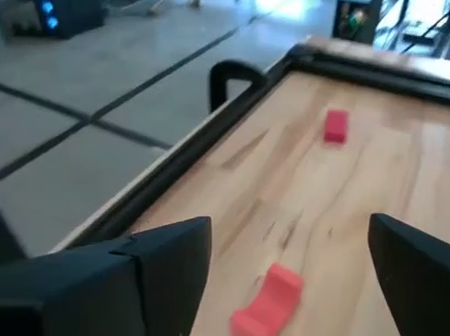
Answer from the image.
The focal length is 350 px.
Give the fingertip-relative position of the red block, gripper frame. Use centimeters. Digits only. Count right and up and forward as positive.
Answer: (0.0, -14.1, 13.1)
